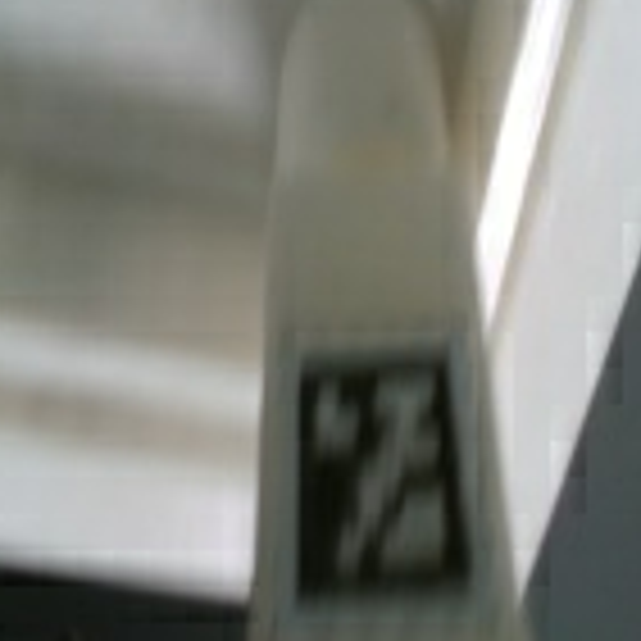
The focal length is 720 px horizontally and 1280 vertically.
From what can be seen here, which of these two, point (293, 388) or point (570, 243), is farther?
point (570, 243)

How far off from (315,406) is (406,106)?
0.042 m

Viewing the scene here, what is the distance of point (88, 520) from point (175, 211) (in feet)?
0.132

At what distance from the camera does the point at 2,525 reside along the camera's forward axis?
14.9 cm

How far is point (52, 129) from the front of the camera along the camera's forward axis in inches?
5.75

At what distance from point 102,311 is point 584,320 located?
0.302 feet

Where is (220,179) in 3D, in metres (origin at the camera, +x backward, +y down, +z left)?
(-0.151, -0.017, 0.021)

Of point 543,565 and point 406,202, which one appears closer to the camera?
point 406,202

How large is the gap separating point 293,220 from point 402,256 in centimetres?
1.7

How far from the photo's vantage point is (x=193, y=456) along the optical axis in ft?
0.473

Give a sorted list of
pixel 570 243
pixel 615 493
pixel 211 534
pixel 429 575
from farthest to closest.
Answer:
1. pixel 615 493
2. pixel 211 534
3. pixel 570 243
4. pixel 429 575

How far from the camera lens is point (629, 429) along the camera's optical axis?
0.184 m

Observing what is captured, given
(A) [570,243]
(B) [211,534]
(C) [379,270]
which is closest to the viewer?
(C) [379,270]

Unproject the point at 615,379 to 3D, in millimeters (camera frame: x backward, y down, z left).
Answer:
(-177, 8, -73)

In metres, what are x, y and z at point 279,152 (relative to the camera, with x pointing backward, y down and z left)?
(-0.131, -0.017, 0.007)

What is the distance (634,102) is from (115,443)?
101 millimetres

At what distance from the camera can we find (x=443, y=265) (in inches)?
4.08

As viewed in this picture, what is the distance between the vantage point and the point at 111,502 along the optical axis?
147 millimetres

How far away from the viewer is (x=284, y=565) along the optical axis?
85 millimetres

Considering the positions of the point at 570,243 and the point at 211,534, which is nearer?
the point at 570,243

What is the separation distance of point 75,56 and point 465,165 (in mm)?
76

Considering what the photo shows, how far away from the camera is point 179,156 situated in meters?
0.149

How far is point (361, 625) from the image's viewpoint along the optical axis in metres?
0.081
